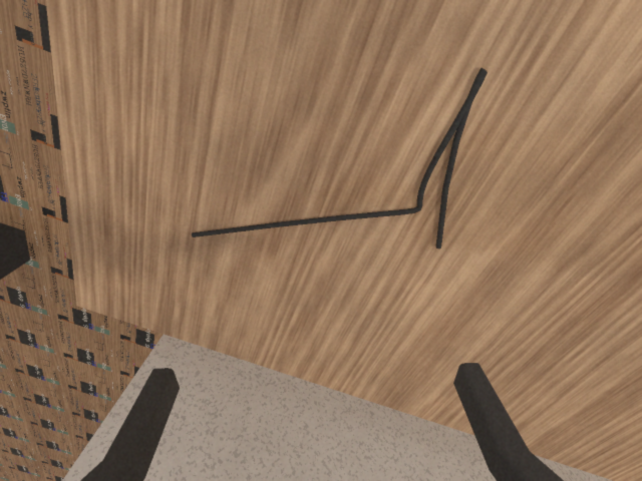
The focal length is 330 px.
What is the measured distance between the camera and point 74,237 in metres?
0.26

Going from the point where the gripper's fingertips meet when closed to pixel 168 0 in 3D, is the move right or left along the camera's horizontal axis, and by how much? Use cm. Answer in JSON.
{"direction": "left", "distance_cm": 7.7}

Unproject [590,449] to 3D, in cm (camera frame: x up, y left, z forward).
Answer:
(-20.3, -26.1, 32.3)

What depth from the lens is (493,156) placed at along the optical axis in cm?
19.2

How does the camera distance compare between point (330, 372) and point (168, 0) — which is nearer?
point (168, 0)

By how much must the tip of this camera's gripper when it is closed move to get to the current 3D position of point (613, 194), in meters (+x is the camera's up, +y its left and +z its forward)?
(0.076, -0.172, 0.073)

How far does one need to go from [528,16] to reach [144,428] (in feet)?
0.75

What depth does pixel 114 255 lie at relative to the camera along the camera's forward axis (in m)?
0.27

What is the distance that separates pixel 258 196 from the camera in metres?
0.22

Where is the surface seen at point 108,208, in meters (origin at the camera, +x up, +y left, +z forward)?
(0.023, 0.156, 0.245)

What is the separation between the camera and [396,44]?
0.17 metres

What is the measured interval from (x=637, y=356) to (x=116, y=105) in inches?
16.09

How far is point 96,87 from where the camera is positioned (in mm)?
199

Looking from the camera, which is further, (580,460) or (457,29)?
(580,460)

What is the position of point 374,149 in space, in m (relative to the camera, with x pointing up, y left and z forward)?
(0.054, -0.032, 0.198)

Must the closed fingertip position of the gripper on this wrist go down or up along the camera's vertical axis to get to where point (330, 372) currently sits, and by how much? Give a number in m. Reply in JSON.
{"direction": "down", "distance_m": 0.073}

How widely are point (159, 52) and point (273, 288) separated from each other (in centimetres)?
17.1

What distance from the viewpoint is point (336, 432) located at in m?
0.61

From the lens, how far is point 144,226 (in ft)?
0.82

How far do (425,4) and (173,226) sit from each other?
209 millimetres

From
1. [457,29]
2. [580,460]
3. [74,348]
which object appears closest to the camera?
[457,29]

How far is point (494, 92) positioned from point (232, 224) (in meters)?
0.18

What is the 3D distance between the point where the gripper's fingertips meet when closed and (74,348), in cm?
202.2

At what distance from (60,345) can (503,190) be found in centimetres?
209.8

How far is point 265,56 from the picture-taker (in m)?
0.18

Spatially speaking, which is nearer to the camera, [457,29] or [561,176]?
[457,29]

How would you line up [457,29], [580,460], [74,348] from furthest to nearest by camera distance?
[74,348]
[580,460]
[457,29]
